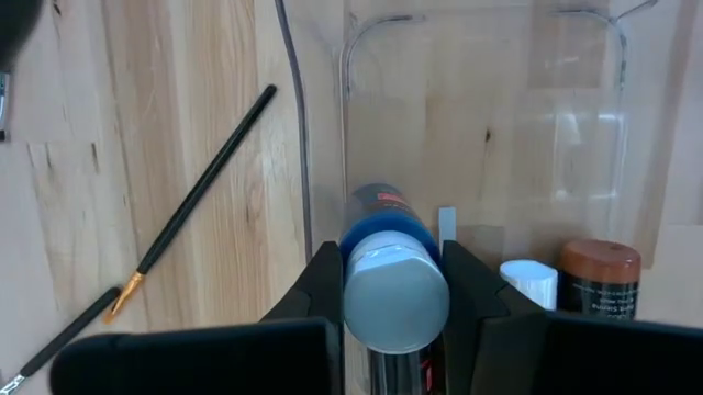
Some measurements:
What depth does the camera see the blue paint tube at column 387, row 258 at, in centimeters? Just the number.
8.3

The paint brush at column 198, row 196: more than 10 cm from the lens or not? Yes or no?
yes

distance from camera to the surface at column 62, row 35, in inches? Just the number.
7.2

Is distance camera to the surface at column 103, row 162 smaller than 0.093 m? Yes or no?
no

